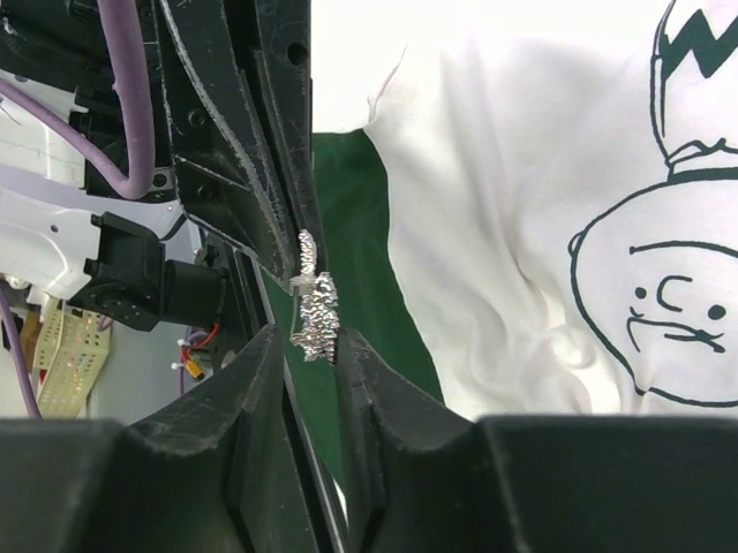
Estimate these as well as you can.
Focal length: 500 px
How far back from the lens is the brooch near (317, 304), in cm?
It's roughly 14.5 cm from the lens.
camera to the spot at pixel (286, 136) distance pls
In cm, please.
Around 16.3 cm.
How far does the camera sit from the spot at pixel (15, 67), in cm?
23.5 cm.
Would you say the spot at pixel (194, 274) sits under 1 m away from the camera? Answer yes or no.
yes
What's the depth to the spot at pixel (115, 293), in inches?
That's 16.5 in.
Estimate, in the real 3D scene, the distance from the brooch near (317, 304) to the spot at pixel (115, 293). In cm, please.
approx 34.3 cm
